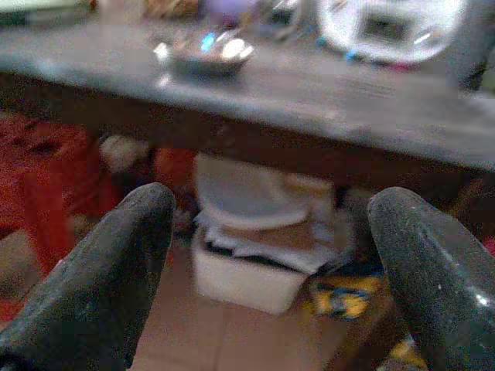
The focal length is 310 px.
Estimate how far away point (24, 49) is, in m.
0.377
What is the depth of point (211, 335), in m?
0.838
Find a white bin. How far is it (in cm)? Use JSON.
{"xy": [258, 286], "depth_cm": 84.2}
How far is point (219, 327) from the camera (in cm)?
85.9
